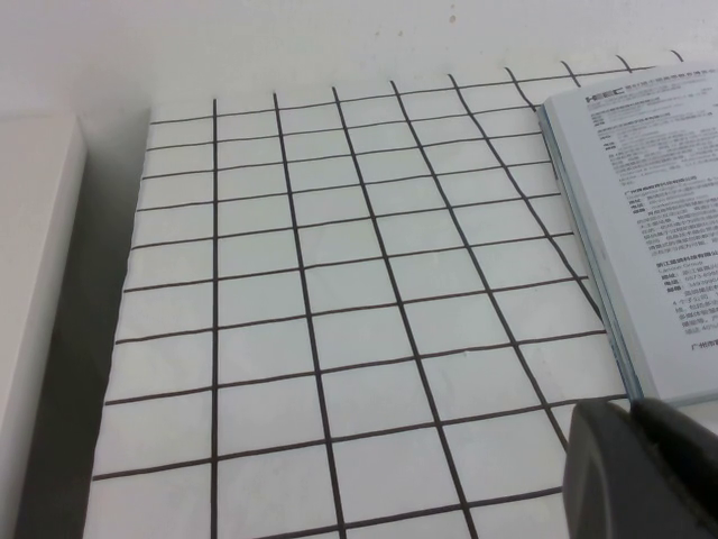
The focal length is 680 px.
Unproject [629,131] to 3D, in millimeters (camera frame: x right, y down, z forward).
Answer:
(179, -95, 444)

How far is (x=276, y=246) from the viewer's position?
426mm

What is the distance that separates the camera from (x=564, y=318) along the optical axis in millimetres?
368

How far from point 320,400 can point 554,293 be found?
0.15 meters

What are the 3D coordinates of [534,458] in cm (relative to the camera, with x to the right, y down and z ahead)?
(8.0, 8.0, 30.3)

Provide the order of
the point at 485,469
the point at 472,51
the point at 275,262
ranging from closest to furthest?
the point at 485,469
the point at 275,262
the point at 472,51

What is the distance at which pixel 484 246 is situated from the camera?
41.8 cm

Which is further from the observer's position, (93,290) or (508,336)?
(93,290)

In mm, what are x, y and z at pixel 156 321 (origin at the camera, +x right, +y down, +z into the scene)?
(-110, 24, 378)

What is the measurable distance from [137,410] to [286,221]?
163 millimetres

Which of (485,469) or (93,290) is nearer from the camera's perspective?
(485,469)

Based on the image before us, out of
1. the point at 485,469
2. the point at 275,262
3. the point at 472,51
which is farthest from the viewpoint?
the point at 472,51

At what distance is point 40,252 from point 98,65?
0.580ft

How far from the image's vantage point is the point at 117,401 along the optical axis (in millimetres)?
336

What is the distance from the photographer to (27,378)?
36.8 centimetres

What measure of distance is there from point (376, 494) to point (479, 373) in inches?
3.37

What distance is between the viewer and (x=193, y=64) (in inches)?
21.24

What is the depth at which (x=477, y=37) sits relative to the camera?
0.56 m

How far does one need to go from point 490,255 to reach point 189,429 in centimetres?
20.3

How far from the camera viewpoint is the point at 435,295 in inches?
15.18

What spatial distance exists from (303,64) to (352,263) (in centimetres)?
22.3

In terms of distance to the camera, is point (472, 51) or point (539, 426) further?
point (472, 51)

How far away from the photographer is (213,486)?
0.30m
